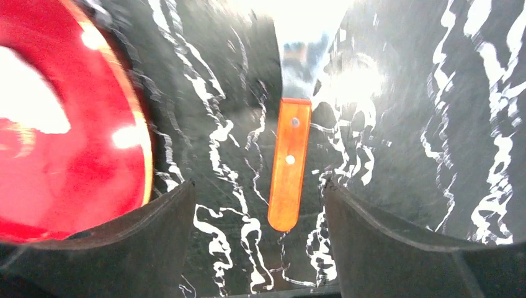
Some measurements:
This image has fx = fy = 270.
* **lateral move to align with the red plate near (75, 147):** left: 15.6 cm
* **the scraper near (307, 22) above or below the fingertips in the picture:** above
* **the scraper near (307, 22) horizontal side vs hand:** right
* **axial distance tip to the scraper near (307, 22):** 9.9 cm
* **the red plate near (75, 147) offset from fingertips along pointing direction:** 7.3 cm
